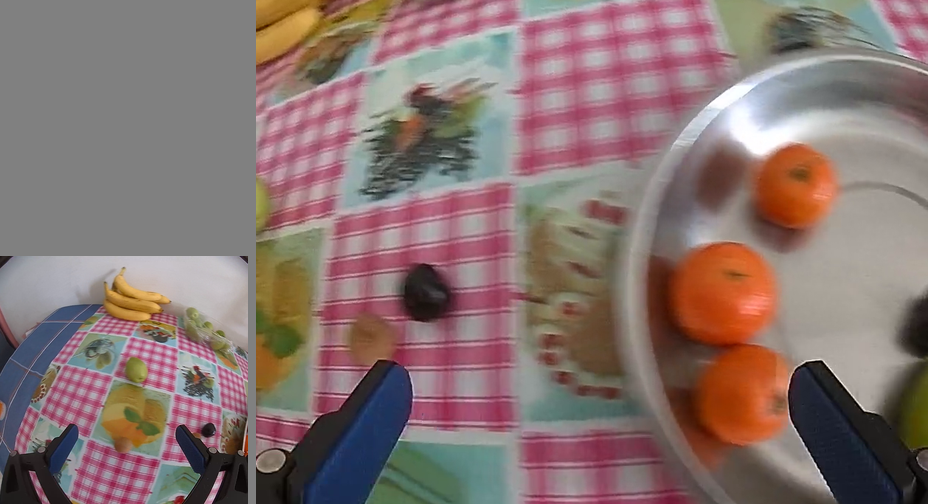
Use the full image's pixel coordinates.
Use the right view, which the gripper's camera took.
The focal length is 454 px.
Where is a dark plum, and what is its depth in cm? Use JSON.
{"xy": [428, 292], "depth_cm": 19.7}
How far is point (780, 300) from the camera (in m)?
0.182
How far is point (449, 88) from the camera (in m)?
0.272
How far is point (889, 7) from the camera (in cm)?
23.6
